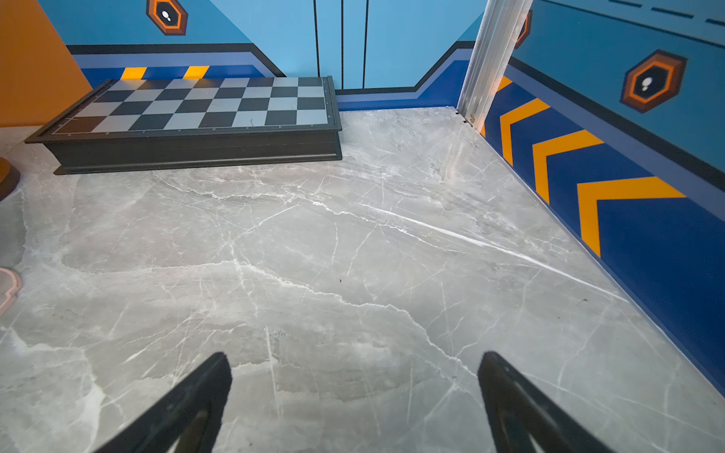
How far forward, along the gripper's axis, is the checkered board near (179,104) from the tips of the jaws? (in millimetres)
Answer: 276 millimetres.
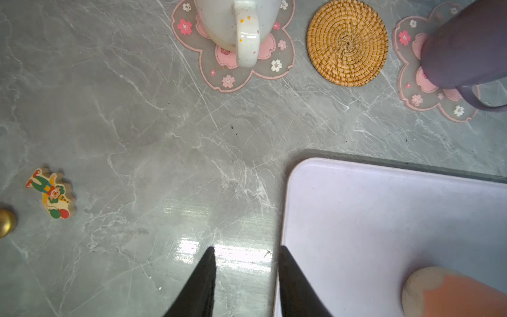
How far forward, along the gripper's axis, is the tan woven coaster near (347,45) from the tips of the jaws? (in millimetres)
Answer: 200 millimetres.
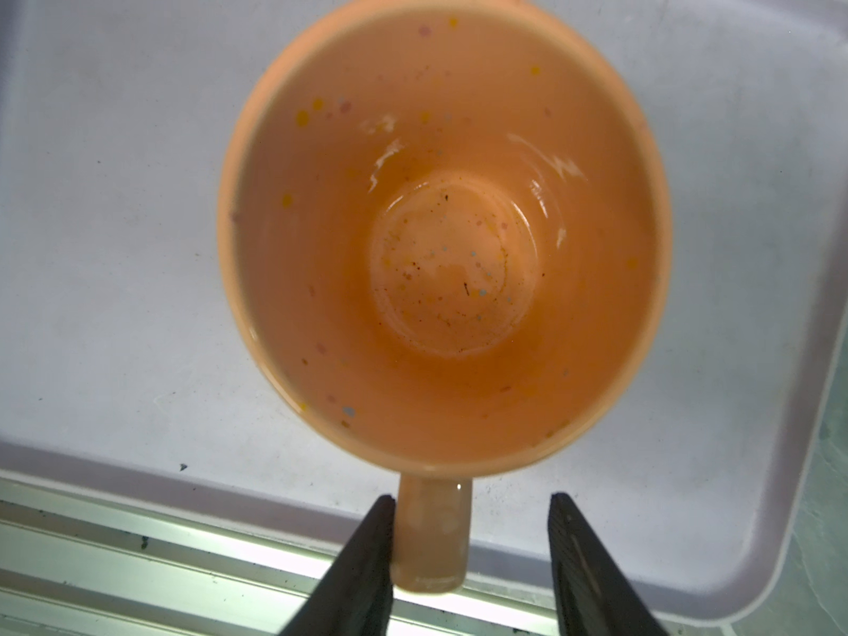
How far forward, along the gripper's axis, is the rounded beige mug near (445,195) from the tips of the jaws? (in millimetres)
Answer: 78 millimetres.
